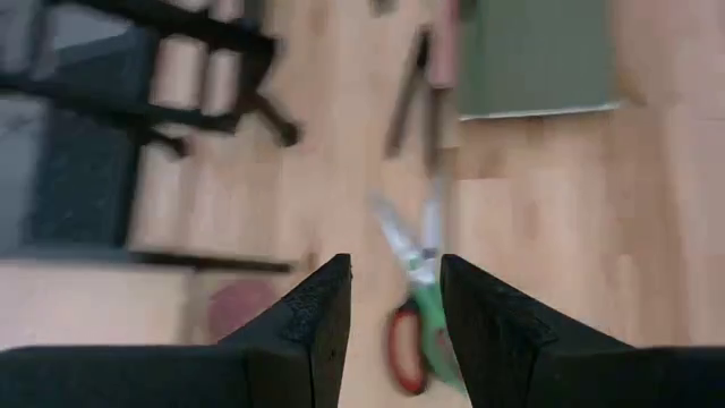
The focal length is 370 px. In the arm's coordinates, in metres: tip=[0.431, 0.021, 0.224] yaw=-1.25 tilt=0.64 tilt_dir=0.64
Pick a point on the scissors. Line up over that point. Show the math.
Scissors: pixel (421, 307)
Going straight down, the gripper lands at: (437, 292)
Error right in the image ≈ -0.014 m
Error up in the image ≈ -0.012 m
Image right, in the arm's axes = (cos(yaw), sin(yaw)) = (cos(-1.25), sin(-1.25)) = (0.315, -0.949)
Image up, in the arm's axes = (-sin(yaw), cos(yaw)) = (0.949, 0.315)
Move = error right × image right + error up × image up = -0.014 × (0.315, -0.949) + (-0.012) × (0.949, 0.315) = (-0.016, 0.010) m
Goal = tip + move = (0.431, 0.021) + (-0.016, 0.010) = (0.415, 0.031) m
Length of the move = √((-0.016)² + 0.010²) = 0.019 m
Lined up already (within 0.02 m)? 0.019 < 0.02, so yes
